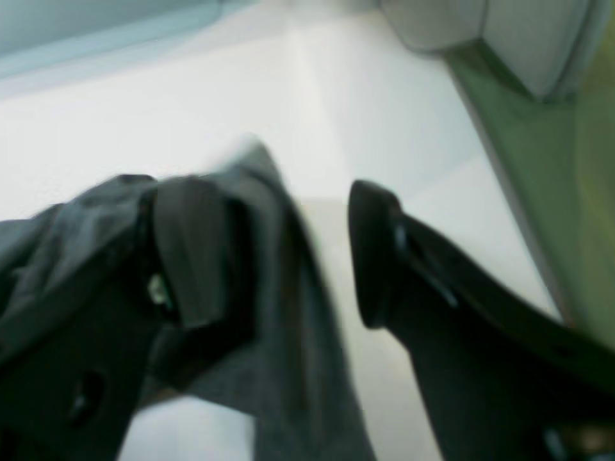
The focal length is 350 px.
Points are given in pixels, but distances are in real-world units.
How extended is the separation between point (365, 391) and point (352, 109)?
25.9 cm

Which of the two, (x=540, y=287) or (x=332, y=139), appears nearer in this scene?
(x=540, y=287)

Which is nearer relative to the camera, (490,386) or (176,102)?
(490,386)

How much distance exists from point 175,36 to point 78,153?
23.8cm

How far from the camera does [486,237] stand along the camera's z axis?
251 millimetres

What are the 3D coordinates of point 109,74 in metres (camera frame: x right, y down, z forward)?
(-0.273, -0.215, 0.463)

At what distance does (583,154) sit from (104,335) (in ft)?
1.10

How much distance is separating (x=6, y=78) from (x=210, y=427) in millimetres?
603

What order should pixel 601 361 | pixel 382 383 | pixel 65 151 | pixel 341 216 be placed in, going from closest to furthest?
pixel 601 361 → pixel 382 383 → pixel 341 216 → pixel 65 151

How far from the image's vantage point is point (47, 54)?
1.606 feet

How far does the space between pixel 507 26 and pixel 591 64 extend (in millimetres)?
85

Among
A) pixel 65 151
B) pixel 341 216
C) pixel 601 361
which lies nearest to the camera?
pixel 601 361

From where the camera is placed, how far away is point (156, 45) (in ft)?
1.60

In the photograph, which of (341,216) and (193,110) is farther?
(193,110)

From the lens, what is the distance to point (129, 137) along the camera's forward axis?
0.38 metres

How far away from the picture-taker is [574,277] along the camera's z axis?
22.5 cm

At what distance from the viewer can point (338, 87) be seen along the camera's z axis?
376mm

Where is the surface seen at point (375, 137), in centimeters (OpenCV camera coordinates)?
(6.1, -8.4, 32.4)

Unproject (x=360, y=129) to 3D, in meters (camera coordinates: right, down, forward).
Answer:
(0.049, -0.095, 0.333)

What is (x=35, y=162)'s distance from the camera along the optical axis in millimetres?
372

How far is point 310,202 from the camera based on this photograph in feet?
0.95

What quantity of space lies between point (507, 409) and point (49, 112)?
55.2cm

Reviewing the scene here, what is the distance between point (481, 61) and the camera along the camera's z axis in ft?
1.19
